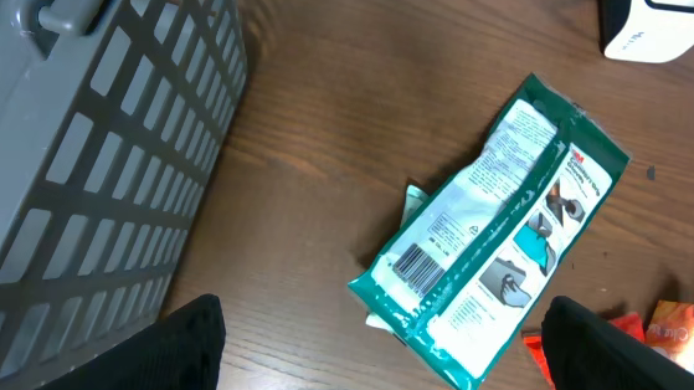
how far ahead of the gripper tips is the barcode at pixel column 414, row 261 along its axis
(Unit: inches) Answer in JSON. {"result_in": 8.0}
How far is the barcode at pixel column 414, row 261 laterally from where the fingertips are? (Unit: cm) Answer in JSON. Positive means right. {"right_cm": 2.8}
